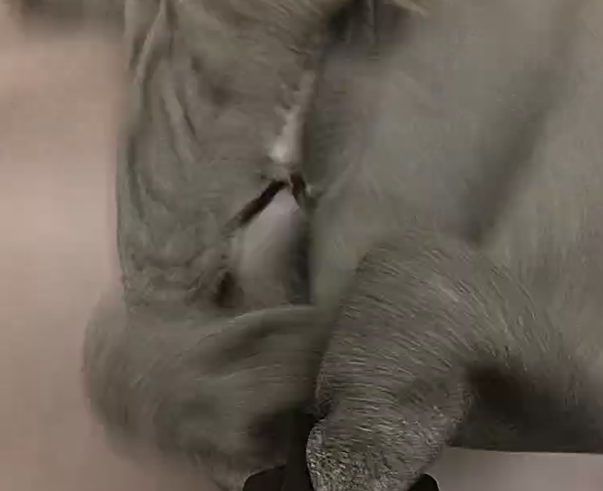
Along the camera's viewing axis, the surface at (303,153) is 0.236 metres out.
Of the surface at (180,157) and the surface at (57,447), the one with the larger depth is the surface at (180,157).
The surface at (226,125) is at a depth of 0.254 metres.
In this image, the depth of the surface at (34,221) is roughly 0.246 metres.
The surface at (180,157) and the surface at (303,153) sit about 0.062 metres from each other.
